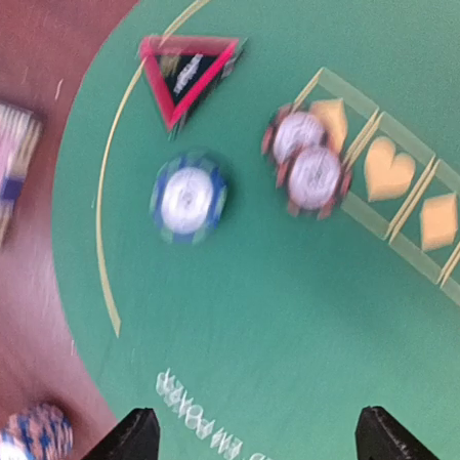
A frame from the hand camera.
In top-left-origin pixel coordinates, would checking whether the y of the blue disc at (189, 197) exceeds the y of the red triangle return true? Yes
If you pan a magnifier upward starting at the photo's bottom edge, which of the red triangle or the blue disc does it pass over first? The blue disc
